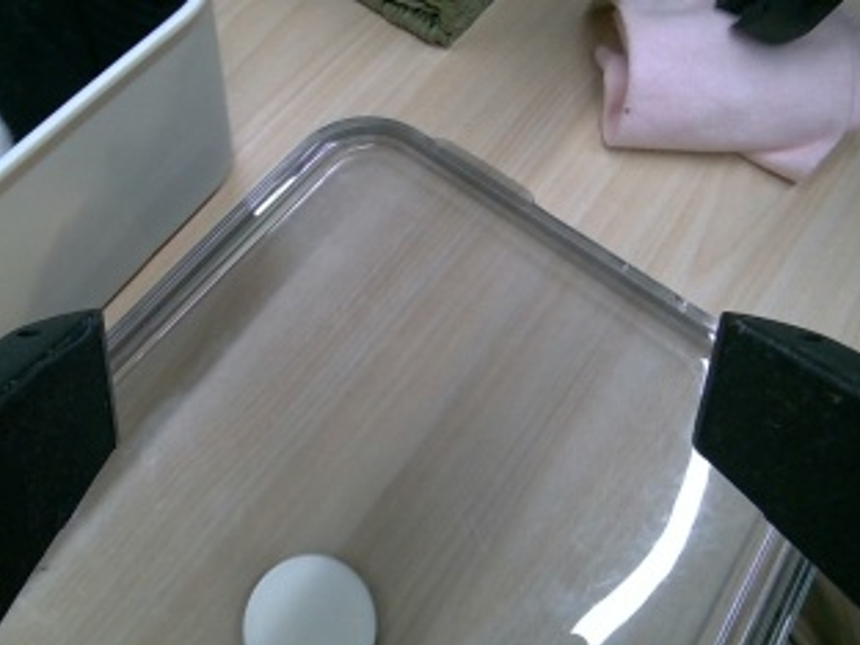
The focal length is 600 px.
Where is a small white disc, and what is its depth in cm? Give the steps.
Location: (310, 624)
Edges: (246, 607), (373, 607)
Size in the image = 373 - 246 = 127 px
Real size ~ 3.4 cm
Distance = focal length * real size / size in the image = 600 * 3.4 / 127 = 16.1 cm
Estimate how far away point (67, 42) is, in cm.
14.1
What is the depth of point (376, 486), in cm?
17.7
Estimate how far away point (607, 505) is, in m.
0.177
